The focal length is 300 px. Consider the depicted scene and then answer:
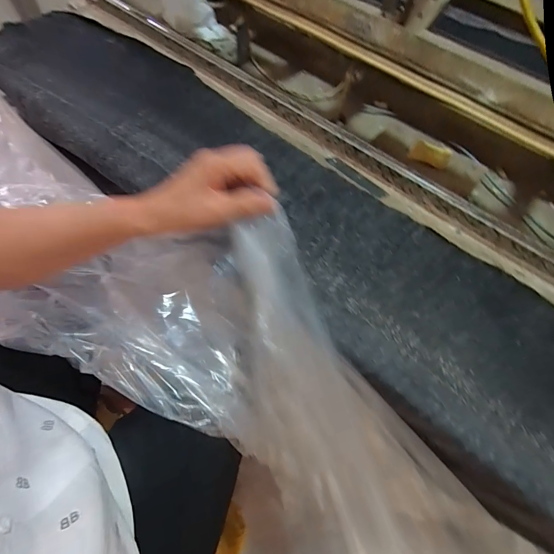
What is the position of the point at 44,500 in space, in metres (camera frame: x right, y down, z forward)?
(-0.185, 0.178, 0.241)

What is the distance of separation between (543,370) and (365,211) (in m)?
0.254

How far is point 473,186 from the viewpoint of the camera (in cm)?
41.0

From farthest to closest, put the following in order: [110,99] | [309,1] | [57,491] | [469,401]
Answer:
1. [110,99]
2. [309,1]
3. [469,401]
4. [57,491]

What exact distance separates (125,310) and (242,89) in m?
0.374

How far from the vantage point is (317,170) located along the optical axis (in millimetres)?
420

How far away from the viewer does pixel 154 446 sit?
0.423m

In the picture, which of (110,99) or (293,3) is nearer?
(293,3)

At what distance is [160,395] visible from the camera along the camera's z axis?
1.231 ft

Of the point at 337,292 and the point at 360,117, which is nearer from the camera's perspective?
the point at 337,292

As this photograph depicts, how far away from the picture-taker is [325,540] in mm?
629

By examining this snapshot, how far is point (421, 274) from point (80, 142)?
0.486 meters

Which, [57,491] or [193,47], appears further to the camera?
[193,47]

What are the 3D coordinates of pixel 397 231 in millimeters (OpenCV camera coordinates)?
(149, -56, 376)

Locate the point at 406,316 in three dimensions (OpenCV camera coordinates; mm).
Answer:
(141, 43, 332)

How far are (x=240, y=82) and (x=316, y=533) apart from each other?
0.844 m

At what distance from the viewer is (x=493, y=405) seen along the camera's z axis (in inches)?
11.54

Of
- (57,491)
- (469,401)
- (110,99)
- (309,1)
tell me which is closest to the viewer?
(57,491)

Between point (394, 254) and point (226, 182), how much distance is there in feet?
0.692

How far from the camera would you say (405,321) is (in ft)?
1.081

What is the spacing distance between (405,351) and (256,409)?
207mm

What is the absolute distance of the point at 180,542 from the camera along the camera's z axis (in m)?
0.374

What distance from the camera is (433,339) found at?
32.1cm
